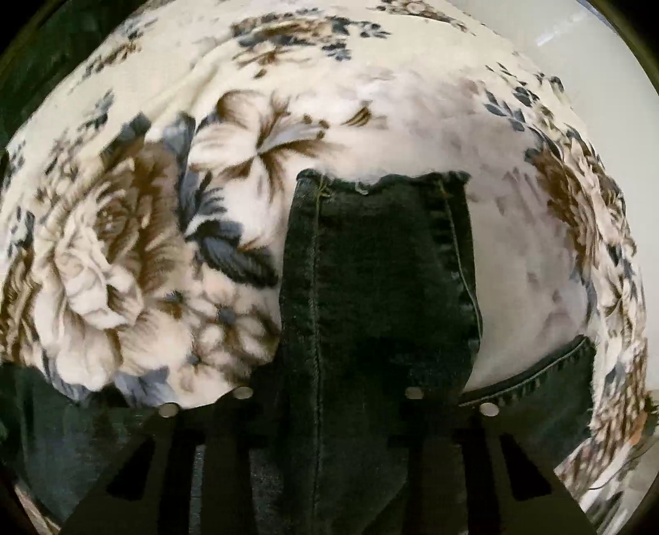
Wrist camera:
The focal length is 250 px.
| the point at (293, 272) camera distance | 12.3 cm |
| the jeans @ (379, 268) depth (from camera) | 12.5 cm |
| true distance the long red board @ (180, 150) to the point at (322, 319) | not in this picture |
